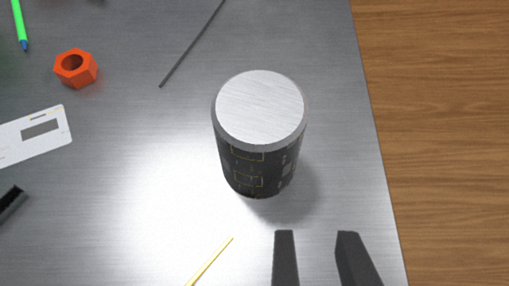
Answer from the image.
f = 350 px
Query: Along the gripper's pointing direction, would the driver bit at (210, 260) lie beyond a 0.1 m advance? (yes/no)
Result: yes
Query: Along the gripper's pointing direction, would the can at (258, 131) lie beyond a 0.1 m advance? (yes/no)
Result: yes
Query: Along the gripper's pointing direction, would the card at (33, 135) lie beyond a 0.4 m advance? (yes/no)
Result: no
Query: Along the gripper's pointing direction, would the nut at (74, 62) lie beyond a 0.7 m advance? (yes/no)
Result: no
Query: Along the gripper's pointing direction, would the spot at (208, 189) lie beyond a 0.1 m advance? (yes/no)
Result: yes
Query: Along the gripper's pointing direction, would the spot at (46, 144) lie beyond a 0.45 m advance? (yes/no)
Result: no
